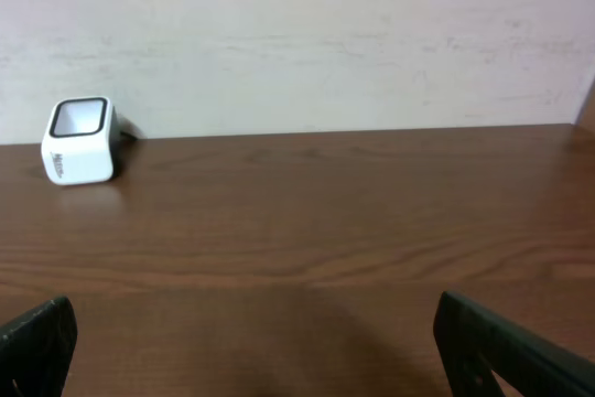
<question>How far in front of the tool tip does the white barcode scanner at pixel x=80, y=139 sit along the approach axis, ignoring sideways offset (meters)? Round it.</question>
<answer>roughly 0.38 meters</answer>
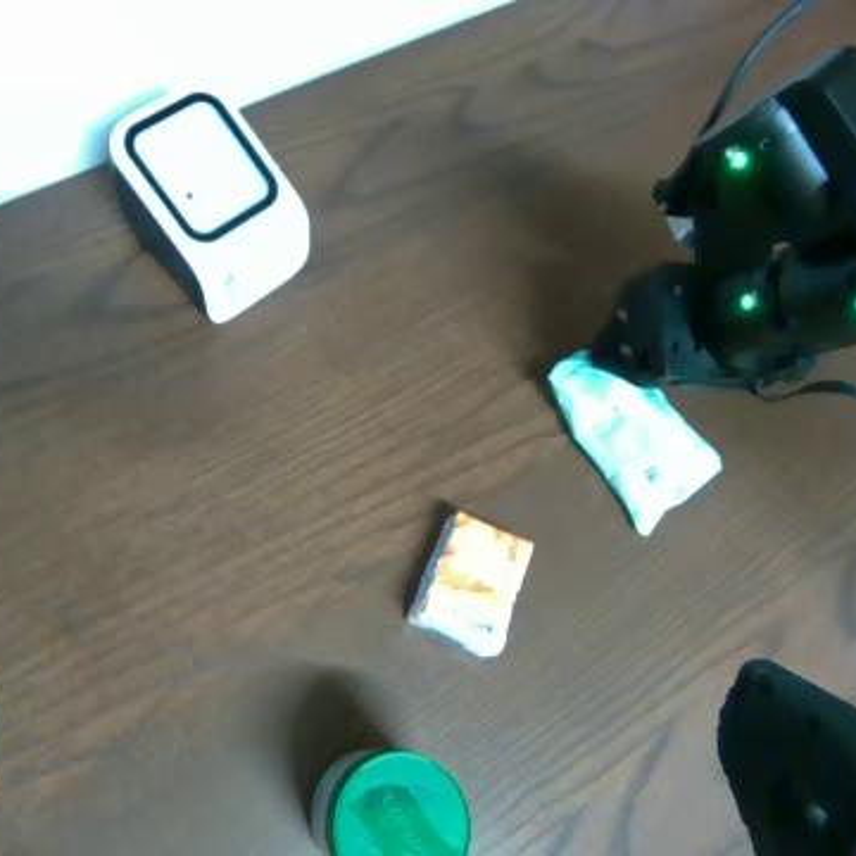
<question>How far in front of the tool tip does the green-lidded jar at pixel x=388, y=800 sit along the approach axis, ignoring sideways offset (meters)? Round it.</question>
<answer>roughly 0.17 meters</answer>
